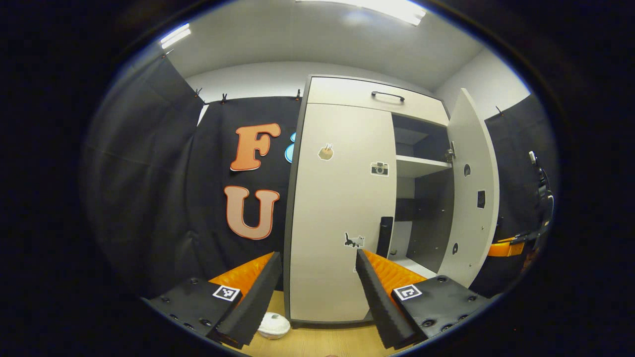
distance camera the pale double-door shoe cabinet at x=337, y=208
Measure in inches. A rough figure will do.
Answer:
15 inches
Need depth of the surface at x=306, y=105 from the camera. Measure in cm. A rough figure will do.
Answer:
43 centimeters
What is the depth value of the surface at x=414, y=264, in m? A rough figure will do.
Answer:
0.50 meters
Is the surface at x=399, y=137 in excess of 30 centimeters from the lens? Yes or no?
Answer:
yes
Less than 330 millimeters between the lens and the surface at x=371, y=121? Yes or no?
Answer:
no
